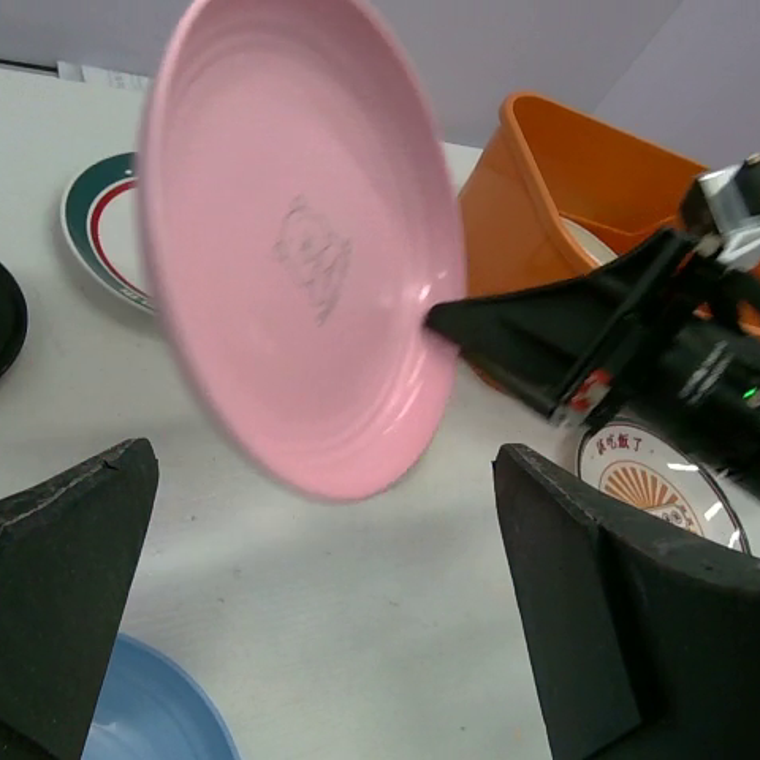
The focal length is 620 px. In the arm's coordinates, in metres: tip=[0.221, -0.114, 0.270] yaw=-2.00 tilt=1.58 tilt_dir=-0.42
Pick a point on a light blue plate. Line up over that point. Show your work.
Light blue plate: at (154, 713)
Where the gripper would land: (135, 689)
Offset right in the picture ≈ 0.013 m
Offset up in the picture ≈ -0.008 m
Picture right, in the arm's axes = (cos(yaw), sin(yaw)) = (cos(-2.00), sin(-2.00)) = (-0.416, -0.909)
Picture up, in the arm's axes = (-sin(yaw), cos(yaw)) = (0.909, -0.416)
Move = offset right · picture right + offset up · picture up = 0.013 · (-0.416, -0.909) + (-0.008) · (0.909, -0.416) = (-0.013, -0.008) m
New position = tip + move = (0.221, -0.114) + (-0.013, -0.008) = (0.208, -0.122) m
Distance to move = √((-0.013)² + (-0.008)²) = 0.015 m
Already lined up (within 0.02 m)? 0.015 < 0.02, so yes
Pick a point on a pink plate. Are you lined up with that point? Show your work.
Pink plate: at (301, 225)
Where the gripper would land: (135, 689)
Offset right in the picture ≈ 0.001 m
Offset up in the picture ≈ 0.138 m
Picture right, in the arm's axes = (cos(yaw), sin(yaw)) = (cos(-2.00), sin(-2.00)) = (-0.416, -0.909)
Picture up, in the arm's axes = (-sin(yaw), cos(yaw)) = (0.909, -0.416)
Move = offset right · picture right + offset up · picture up = 0.001 · (-0.416, -0.909) + 0.138 · (0.909, -0.416) = (0.125, -0.058) m
New position = tip + move = (0.221, -0.114) + (0.125, -0.058) = (0.346, -0.172) m
Distance to move = √(0.125² + (-0.058)²) = 0.138 m
Lined up (within 0.02 m)? 0.138 ≥ 0.02, so no
